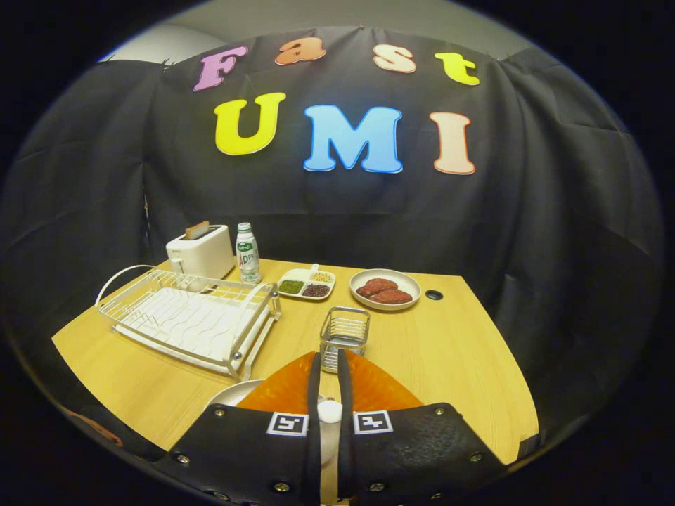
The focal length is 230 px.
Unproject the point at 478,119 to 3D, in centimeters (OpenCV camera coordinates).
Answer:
(56.3, -62.0, 63.0)

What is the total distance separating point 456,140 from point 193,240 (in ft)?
3.177

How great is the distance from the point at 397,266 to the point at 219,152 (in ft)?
2.912

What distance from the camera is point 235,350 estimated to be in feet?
0.985

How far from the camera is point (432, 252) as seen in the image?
85.6 centimetres

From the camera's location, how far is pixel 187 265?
0.517 meters

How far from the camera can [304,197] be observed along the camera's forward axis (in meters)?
0.816

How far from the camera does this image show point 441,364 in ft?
1.189

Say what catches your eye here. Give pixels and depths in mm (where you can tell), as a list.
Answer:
- white plate [233, 393]
- wooden table [439, 365]: 361 mm
- white wire dish rack [193, 320]
- small wire basket [345, 328]
- small bottle [247, 253]: 612 mm
- white spoon [330, 411]

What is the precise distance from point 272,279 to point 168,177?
29.44 inches

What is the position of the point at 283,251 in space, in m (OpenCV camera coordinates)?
(-0.213, -0.009, 0.896)

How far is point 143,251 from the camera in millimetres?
857

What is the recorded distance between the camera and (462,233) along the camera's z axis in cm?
81.0

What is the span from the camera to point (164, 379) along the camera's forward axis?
0.264m

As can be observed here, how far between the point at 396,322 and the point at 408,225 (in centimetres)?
46.0

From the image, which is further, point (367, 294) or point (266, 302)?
point (367, 294)

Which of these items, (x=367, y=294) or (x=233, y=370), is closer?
(x=233, y=370)
